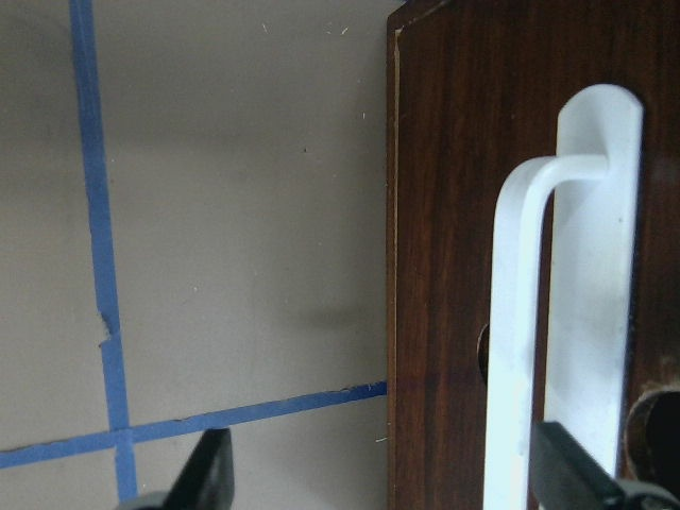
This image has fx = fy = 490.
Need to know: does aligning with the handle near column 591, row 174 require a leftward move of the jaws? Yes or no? no
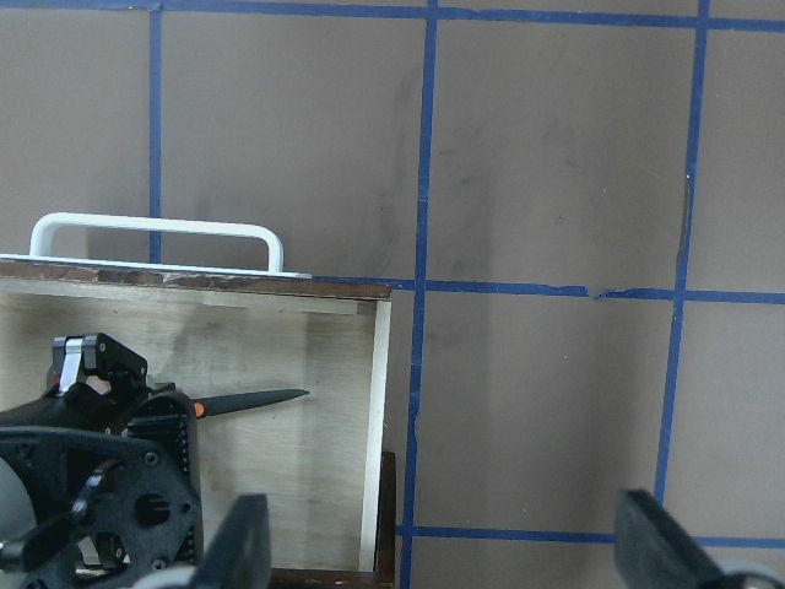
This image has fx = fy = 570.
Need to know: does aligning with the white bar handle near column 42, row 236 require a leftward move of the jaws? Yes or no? yes
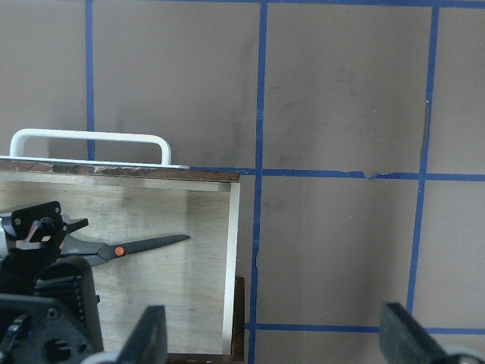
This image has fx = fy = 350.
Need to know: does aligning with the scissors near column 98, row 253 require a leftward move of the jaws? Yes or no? yes
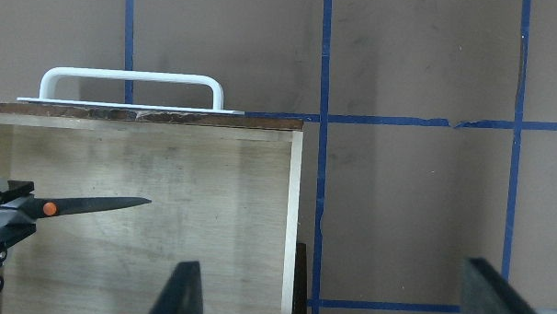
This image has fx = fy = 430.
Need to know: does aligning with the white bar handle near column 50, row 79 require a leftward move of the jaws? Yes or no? yes
